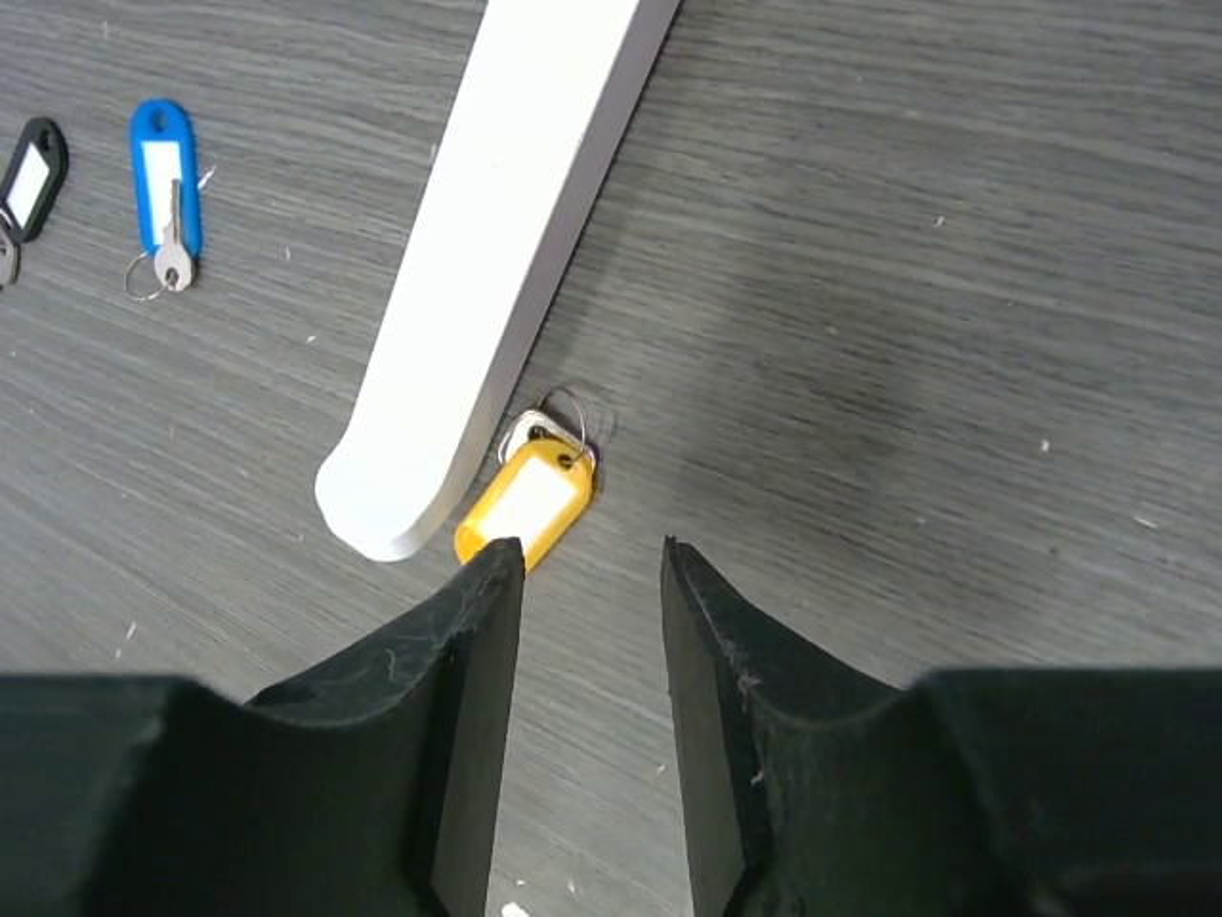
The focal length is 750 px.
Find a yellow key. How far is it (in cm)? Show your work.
Position in the image: (541, 491)
Edge pixels: (493, 481), (560, 535)
Size in pixels = sqrt((560 - 493)^2 + (535 - 481)^2) = 86 px
Actual size: about 2.1 cm
Distance = focal length * actual size / size in pixels = 750 * 2.1 / 86 = 18.3 cm
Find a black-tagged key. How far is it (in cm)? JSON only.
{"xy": [35, 172], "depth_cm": 24.8}
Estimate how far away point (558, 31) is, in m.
0.14
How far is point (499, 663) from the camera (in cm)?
11.3
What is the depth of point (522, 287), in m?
0.16
